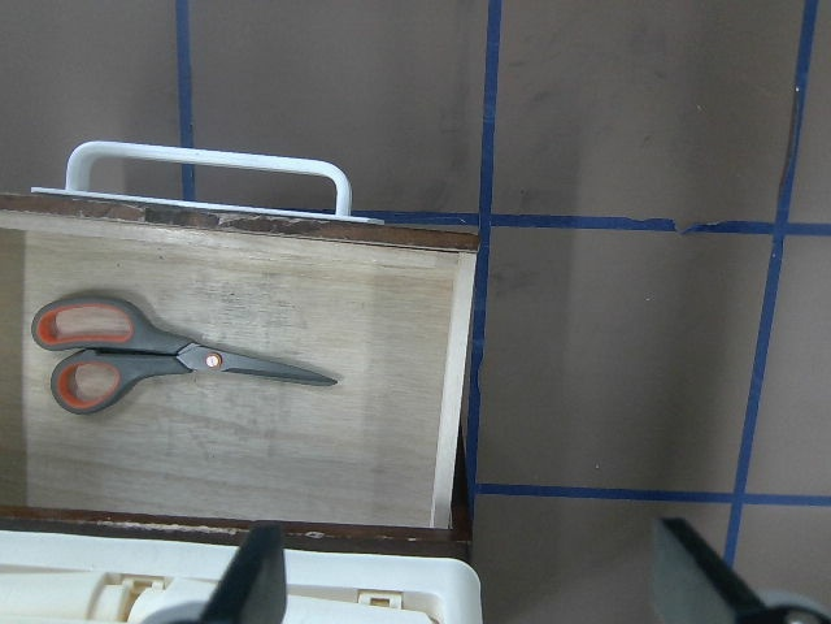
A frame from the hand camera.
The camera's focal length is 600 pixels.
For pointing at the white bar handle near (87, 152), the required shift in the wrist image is up.
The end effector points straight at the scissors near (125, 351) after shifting 199mm left and 13mm up.
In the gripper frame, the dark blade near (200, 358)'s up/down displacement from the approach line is 9mm up.
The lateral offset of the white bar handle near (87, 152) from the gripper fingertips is 204mm left.
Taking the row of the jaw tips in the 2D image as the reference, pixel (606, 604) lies below it.
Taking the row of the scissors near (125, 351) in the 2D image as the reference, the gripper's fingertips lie below it.
